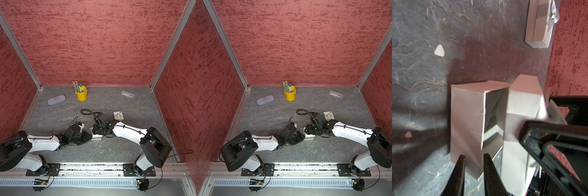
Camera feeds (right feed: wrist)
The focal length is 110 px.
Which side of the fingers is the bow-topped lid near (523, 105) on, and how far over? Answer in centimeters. right 2.8
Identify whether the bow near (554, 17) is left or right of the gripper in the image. right
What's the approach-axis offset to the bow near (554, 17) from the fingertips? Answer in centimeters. 19.6
